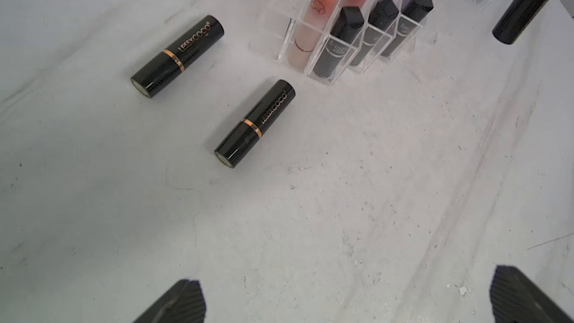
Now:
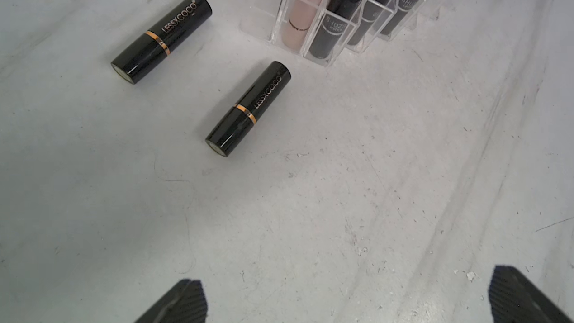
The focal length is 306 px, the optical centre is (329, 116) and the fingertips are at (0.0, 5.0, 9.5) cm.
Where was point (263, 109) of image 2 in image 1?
[269, 124]
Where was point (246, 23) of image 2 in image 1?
[255, 43]
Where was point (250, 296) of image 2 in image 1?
[251, 302]
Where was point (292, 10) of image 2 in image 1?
[298, 33]
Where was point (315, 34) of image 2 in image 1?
[319, 55]
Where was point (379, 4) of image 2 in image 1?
[379, 30]
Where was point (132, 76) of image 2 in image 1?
[149, 91]
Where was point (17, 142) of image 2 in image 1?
[42, 149]
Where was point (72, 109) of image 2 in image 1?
[93, 120]
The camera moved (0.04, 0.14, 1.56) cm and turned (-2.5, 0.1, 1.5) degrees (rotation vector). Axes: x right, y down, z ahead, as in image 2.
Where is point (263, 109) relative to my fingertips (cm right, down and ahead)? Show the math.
In image 1: (269, 124)
Lens distortion: small
With the camera's turn undone = (269, 124) rotated by (2.5, -0.1, -1.5) degrees = (269, 112)
Disparity in x = 269 − 263 = 6 px, too small to triangulate
Depth ≈ 23.0 cm
Right of the camera = (x − centre x) × depth / focal length = (263 − 329) × 23.0 / 306 = -5.0 cm
Down from the camera = (y − centre y) × depth / focal length = (109 − 116) × 23.0 / 306 = -0.5 cm
From the fingertips = (right, down, depth) − fingertips = (-5.0, -0.5, 23.0) − (0.0, 5.0, 9.5) = (-5.0, -5.5, 13.5) cm
Between the fingers? no
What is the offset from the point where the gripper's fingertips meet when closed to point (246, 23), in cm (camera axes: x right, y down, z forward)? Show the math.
In image 1: (255, 43)
Lens distortion: small
With the camera's turn undone = (255, 43) rotated by (2.5, -0.1, -1.5) degrees = (252, 31)
Disparity in y = 31 − 23 = 8 px, too small to triangulate
Depth ≈ 26.1 cm
Right of the camera ≈ -7.1 cm
Down from the camera ≈ -7.5 cm
From the fingertips = (right, down, depth) − fingertips = (-7.1, -7.5, 26.1) − (0.0, 5.0, 9.5) = (-7.1, -12.5, 16.6) cm
Between the fingers? no
